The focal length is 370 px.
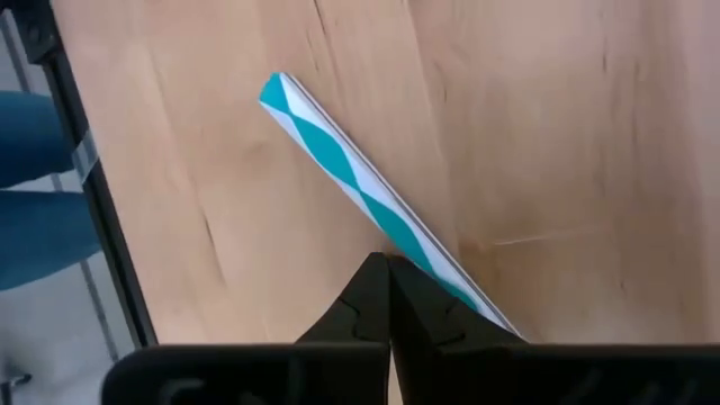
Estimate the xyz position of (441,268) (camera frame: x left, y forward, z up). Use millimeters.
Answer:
(-21, 93, -16)

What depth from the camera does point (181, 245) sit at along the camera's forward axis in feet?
0.425

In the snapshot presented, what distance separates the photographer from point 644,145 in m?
0.069

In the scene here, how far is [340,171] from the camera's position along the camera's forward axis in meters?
0.097

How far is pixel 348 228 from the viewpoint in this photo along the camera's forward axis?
102mm

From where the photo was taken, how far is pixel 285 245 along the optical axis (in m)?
0.112

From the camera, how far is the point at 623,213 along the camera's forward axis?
0.074 metres

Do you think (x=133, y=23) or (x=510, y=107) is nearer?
(x=510, y=107)

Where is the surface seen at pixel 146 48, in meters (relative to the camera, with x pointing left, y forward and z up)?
(0.068, 0.116, 0.050)

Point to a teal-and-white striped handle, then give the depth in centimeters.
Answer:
[366, 192], 9.6 centimeters

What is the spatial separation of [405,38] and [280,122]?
0.039 m

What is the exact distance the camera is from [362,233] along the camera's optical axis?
10.1 cm

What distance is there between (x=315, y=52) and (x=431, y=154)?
0.132 ft

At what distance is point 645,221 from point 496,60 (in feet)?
0.147

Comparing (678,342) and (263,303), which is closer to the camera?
(678,342)

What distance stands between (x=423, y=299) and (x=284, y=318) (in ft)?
0.196

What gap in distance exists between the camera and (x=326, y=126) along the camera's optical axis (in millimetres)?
96
